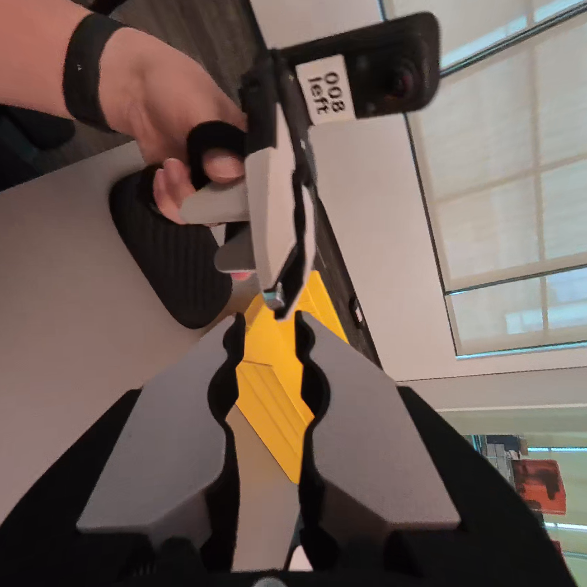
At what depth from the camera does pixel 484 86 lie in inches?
98.93

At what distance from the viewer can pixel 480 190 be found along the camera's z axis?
2795 millimetres

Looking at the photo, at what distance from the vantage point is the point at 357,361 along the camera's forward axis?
104 mm

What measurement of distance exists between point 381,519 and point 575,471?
17.298 ft

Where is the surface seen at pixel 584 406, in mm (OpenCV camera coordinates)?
(2262, 917, 2877)

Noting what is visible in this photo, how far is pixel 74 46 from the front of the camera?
0.779ft

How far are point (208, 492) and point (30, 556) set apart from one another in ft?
0.097

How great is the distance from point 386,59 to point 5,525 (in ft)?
0.845

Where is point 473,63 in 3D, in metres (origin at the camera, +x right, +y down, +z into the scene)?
(1.054, -1.322, 2.477)

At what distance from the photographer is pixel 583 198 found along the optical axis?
8.745 ft

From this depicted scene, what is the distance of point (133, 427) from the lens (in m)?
0.077

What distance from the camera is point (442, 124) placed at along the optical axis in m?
2.664

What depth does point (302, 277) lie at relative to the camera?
17.9 centimetres

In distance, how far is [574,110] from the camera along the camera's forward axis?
246.5 cm

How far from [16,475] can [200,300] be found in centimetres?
25.7

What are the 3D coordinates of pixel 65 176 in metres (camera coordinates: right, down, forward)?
(-0.214, -0.104, 0.348)

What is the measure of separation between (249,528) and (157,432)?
473 mm
